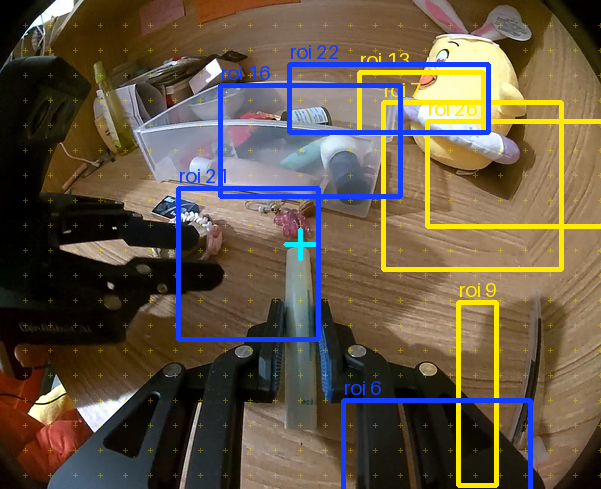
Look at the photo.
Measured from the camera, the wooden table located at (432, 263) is 15.0 cm away.
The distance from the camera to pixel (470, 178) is 21.7 cm.
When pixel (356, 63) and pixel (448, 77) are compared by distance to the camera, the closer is pixel (448, 77).
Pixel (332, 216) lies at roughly 18.7 cm from the camera.
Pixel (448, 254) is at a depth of 15.4 cm.
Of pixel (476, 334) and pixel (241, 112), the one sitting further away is pixel (241, 112).
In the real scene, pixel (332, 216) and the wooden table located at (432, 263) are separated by 8.8 cm, point to point.
